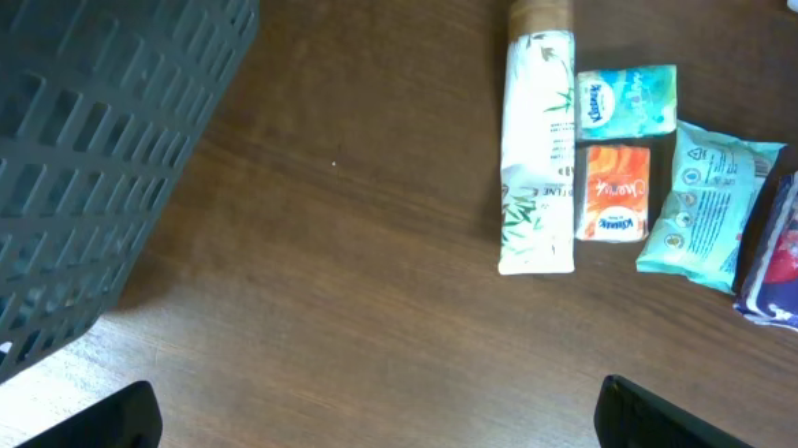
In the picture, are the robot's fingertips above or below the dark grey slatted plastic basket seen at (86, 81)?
below
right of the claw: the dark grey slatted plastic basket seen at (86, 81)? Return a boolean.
false
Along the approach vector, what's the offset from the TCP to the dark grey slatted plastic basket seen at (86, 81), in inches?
around 5.5 in
